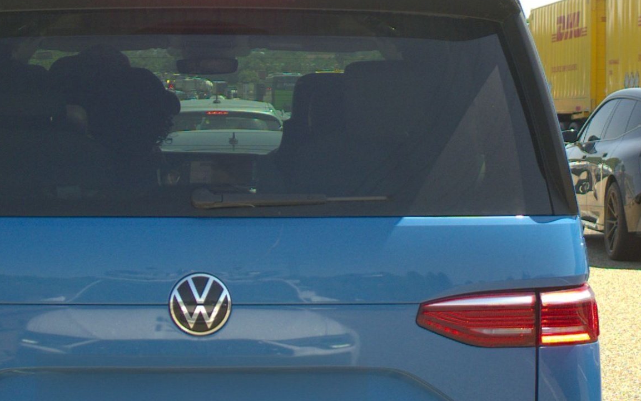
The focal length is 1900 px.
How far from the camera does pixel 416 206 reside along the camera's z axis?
4097mm

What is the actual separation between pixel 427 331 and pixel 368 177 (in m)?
0.41

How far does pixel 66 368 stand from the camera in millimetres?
3998

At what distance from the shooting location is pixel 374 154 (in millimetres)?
4150

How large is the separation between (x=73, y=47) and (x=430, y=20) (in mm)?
765

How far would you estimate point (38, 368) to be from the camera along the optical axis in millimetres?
4013

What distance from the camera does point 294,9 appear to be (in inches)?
162

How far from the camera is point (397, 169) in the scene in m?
4.21

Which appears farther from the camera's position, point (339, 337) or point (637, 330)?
point (637, 330)

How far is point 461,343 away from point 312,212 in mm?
422

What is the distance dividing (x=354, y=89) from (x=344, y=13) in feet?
0.58

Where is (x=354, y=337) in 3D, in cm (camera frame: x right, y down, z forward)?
(7, 29, 403)

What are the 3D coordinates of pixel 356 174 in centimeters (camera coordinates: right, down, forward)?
(8, -5, 409)

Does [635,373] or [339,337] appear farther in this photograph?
[635,373]

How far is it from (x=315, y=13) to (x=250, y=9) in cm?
15

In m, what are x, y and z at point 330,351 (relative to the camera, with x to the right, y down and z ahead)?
(0.02, 0.32, 4.04)

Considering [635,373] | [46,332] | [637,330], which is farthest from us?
[637,330]

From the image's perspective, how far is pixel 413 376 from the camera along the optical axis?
410 centimetres

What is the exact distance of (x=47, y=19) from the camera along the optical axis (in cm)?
410

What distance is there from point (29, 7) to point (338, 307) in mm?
916

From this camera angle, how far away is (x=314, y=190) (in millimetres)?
4123

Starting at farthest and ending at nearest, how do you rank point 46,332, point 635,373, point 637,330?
point 637,330, point 635,373, point 46,332
